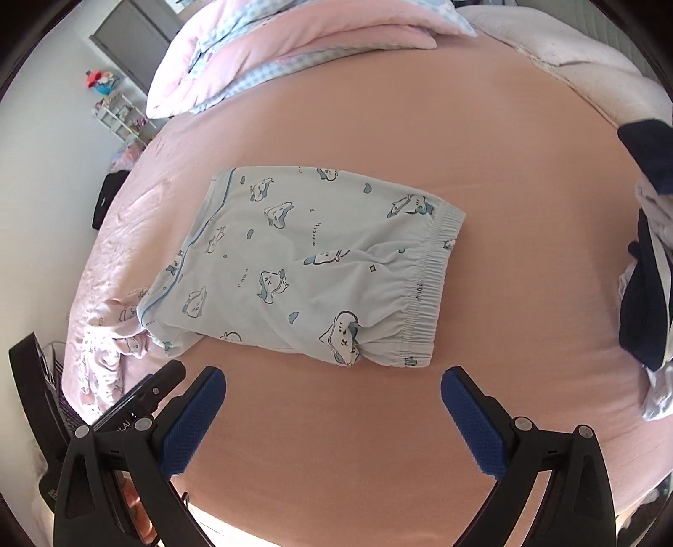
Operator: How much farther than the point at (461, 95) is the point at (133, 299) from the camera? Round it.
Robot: Approximately 5 centimeters.
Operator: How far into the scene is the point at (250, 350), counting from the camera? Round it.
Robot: Approximately 21 centimeters.
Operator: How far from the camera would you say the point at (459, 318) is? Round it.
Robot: Approximately 16 centimeters.
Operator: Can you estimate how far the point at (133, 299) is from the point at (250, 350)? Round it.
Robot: Approximately 24 centimeters.
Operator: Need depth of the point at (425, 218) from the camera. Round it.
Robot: Approximately 18 centimeters.
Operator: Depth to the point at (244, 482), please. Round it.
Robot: Approximately 17 centimeters.
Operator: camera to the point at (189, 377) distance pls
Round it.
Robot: Approximately 22 centimeters.
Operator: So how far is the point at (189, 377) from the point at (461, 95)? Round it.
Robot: Approximately 47 centimeters.
